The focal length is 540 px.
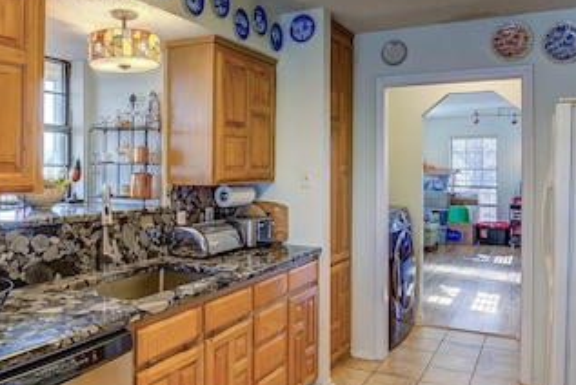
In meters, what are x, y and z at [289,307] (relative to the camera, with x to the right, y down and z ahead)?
(0.00, 0.62, 2.99)

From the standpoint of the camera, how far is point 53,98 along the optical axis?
3.92 meters

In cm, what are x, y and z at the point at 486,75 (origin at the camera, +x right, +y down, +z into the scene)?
(131, -79, 367)

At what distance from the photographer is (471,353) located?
4.16 metres

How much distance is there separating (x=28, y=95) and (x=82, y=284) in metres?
0.87

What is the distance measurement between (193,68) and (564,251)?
2.05 metres

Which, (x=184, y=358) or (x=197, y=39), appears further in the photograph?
(x=197, y=39)

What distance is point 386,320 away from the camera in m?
3.99

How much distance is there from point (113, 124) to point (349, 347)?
240cm

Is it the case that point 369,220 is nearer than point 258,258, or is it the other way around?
point 258,258

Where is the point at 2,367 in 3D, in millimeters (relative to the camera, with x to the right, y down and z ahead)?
(-759, 462, 1397)

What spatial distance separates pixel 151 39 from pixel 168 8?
7.5 inches

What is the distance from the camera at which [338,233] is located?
3.76 metres

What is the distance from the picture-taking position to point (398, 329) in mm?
4280

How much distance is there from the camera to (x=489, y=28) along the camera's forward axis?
3636 mm

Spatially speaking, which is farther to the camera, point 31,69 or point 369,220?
point 369,220

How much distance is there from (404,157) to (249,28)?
244cm

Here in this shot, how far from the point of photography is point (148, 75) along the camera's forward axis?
374 centimetres

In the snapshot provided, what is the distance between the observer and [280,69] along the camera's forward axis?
3.45 meters

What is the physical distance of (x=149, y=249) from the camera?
2808mm

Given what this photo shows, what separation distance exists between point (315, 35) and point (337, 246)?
141 centimetres

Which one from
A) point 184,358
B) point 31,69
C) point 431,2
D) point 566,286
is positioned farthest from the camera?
point 431,2

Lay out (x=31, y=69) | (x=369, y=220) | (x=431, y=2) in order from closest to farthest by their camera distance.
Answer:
(x=31, y=69) < (x=431, y=2) < (x=369, y=220)
